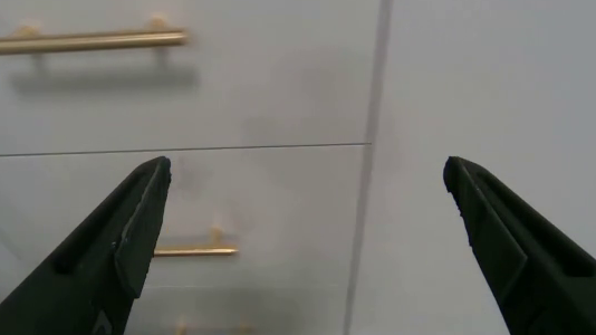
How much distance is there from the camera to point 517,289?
0.295 feet

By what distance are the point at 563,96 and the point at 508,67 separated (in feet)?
0.223

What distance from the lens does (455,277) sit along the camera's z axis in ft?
1.778

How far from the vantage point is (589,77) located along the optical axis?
328 mm

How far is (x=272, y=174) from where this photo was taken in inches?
15.33

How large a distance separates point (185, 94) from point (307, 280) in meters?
0.338

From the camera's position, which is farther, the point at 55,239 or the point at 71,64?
the point at 55,239

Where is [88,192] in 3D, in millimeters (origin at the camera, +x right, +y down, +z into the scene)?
(-226, 27, 383)

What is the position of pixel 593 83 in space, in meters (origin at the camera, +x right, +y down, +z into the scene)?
(0.259, -0.074, 0.333)

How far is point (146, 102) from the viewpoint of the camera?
1.038 ft

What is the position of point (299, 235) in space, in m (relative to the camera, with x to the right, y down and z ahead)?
(0.001, 0.086, 0.461)

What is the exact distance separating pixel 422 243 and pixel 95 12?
1.440 feet

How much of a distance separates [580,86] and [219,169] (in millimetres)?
343

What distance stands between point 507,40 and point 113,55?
316mm

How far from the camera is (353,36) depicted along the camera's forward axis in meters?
0.292

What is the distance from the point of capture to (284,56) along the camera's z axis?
30.0cm

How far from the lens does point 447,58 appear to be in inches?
12.22

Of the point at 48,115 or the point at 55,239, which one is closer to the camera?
the point at 48,115

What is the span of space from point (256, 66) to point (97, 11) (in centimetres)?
12.3

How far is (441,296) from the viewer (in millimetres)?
571

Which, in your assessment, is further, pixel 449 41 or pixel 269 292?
pixel 269 292
